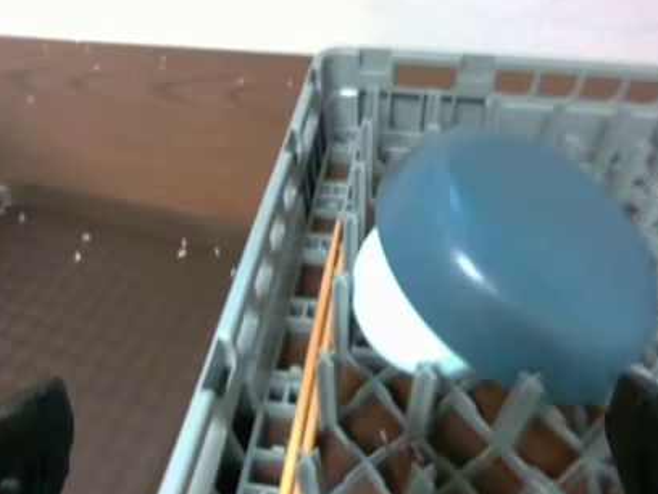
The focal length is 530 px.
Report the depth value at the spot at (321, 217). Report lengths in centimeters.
approximately 46.3 cm

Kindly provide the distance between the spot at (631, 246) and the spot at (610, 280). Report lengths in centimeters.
approximately 4.3 cm

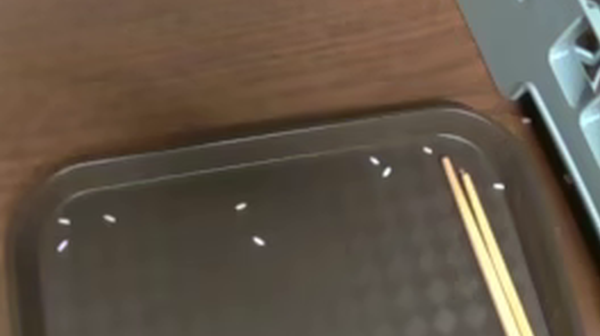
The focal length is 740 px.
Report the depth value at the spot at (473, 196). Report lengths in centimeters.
approximately 43.8 cm

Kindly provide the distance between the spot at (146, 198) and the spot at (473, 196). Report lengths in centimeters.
approximately 19.1 cm

